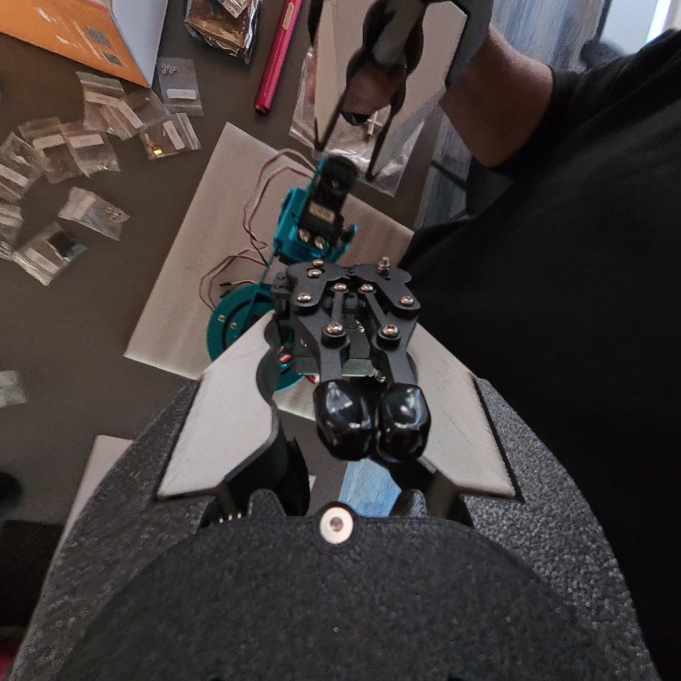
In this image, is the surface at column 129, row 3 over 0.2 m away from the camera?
Yes.
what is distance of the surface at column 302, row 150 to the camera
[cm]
Maybe 37.6 cm.
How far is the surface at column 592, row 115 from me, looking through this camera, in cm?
Looks like 28.5 cm.
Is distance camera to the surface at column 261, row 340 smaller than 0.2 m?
Yes.
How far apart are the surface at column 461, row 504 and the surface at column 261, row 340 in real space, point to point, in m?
~0.082 m
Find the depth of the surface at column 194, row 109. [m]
I'd estimate 0.343 m.
